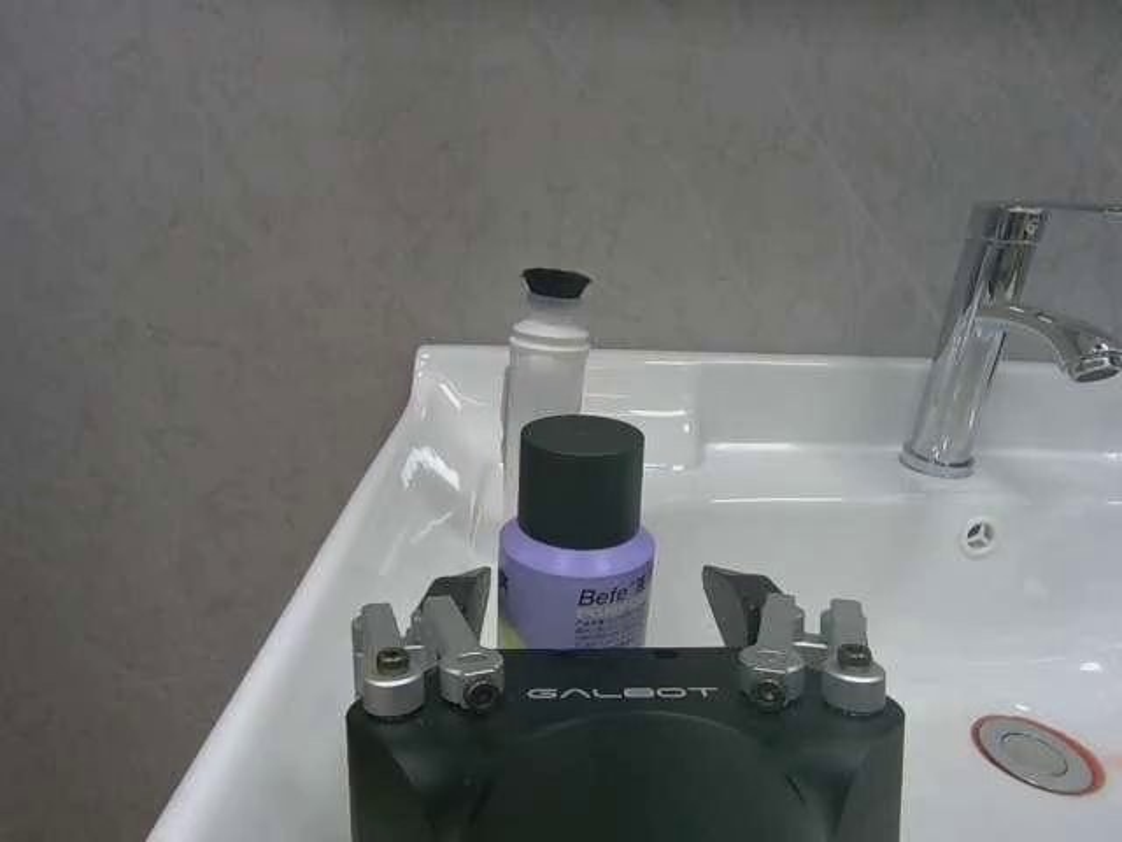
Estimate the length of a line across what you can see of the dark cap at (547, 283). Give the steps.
Actual size ≈ 2.7 cm
Opposite edges: (526, 282), (583, 286)
Size in pixels = √((583 − 526)² + (286 − 282)²) = 57 px
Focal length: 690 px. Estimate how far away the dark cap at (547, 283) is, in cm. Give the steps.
Depth = focal length × actual size ÷ size in pixels = 690 × 2.7 ÷ 57 = 32.7 cm
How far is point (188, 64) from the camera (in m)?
0.460
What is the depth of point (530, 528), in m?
0.181
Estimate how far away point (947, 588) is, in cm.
45.7
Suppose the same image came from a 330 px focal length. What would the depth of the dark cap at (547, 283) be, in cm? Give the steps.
Depth = focal length × actual size ÷ size in pixels = 330 × 2.7 ÷ 57 = 15.6 cm
